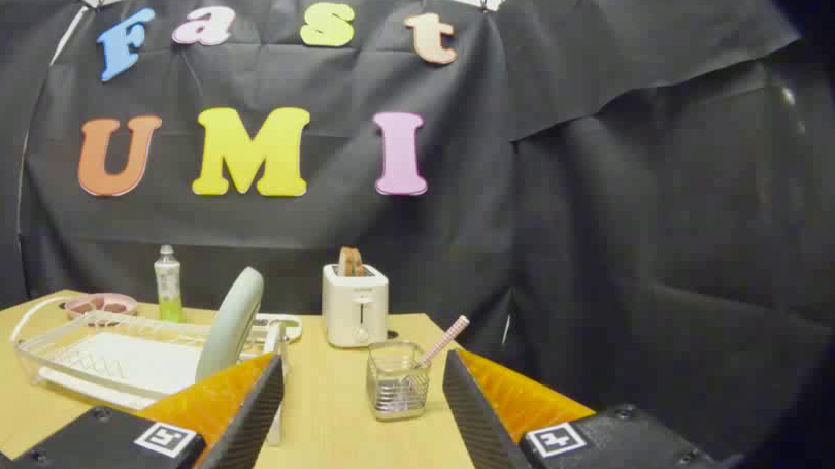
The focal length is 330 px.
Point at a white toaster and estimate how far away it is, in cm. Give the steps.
Pixel: (355, 305)
Edges: (323, 306), (387, 306)
Span in pixels = 387 - 323 = 64 px
Physical span ~ 13.0 cm
Distance = focal length * physical span / span in pixels = 330 * 13.0 / 64 = 67.0 cm
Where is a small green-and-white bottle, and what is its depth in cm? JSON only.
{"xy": [169, 283], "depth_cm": 64.8}
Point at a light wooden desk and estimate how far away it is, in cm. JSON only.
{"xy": [339, 467], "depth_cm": 26.5}
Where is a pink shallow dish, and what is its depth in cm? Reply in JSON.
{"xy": [99, 304], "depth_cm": 63.5}
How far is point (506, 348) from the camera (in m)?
1.078
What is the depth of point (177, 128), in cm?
87.5
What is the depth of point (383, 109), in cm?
103.5
